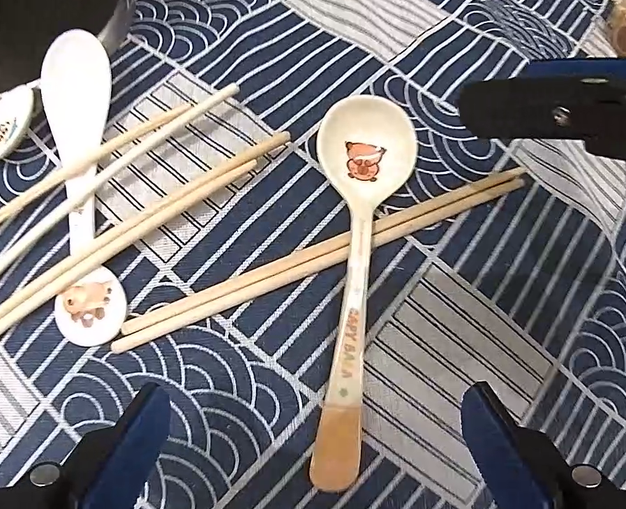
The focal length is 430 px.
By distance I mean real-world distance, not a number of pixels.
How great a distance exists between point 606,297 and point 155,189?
21.5 centimetres

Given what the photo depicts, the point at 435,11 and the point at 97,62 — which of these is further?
the point at 435,11

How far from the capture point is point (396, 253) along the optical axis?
0.563ft

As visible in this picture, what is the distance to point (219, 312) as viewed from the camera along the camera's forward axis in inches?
6.18

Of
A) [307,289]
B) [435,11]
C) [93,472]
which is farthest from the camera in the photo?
[435,11]

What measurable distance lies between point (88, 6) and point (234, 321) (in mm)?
173

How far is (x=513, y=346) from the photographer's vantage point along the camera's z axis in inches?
6.45

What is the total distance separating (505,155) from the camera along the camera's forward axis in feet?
0.641

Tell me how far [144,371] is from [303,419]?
0.061 meters

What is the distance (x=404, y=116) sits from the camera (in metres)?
0.175

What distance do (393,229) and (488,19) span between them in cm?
17.2

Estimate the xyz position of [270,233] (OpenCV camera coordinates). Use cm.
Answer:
(-1.7, -0.8, 16.9)

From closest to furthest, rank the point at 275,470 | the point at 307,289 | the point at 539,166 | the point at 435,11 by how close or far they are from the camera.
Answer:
1. the point at 275,470
2. the point at 307,289
3. the point at 539,166
4. the point at 435,11

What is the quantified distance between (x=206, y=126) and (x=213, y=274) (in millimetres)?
70

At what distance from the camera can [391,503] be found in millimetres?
139

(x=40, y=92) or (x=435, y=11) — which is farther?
(x=435, y=11)

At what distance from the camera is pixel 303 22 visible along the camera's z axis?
212 mm

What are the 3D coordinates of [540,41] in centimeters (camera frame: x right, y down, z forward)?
(15.1, -14.4, 23.5)

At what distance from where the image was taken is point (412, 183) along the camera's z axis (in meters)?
0.183

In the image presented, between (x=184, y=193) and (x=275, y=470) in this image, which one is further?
(x=184, y=193)

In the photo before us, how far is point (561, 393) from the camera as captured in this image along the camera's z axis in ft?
0.521

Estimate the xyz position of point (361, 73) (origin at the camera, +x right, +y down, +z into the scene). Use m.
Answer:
(0.024, -0.090, 0.202)
